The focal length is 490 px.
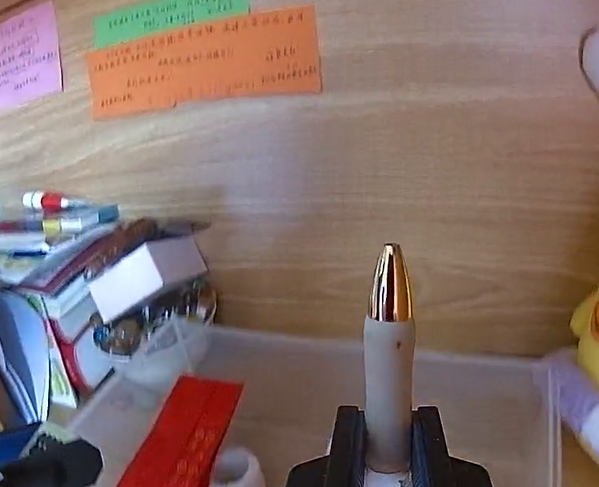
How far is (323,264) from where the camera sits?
388 millimetres

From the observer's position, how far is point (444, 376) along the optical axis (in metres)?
0.268

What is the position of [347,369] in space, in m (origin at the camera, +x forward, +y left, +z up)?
(0.293, -0.029, -0.076)

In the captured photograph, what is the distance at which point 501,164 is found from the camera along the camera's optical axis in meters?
0.313

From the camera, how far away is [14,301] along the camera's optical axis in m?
0.332

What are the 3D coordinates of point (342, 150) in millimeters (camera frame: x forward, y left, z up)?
(348, -29, 66)

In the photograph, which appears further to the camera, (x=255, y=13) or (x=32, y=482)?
(x=255, y=13)

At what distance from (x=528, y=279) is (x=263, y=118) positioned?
22.9cm

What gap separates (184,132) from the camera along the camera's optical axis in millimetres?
382

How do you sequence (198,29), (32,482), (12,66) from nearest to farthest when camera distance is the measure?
(32,482), (198,29), (12,66)

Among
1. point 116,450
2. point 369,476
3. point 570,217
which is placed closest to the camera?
point 369,476

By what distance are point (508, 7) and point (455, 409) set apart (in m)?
0.256

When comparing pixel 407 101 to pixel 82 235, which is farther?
pixel 82 235

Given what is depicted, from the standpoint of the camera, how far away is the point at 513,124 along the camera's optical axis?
0.983ft

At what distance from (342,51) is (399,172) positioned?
0.094 metres

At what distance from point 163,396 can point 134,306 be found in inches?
3.12

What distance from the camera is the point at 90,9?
35.9 cm

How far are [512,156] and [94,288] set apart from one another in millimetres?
326

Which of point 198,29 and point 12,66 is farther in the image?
point 12,66

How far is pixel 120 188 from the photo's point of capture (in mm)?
423

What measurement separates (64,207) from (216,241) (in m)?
0.154

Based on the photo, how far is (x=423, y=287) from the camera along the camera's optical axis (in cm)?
36.9

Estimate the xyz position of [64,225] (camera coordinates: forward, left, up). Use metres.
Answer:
(0.393, 0.203, 0.020)
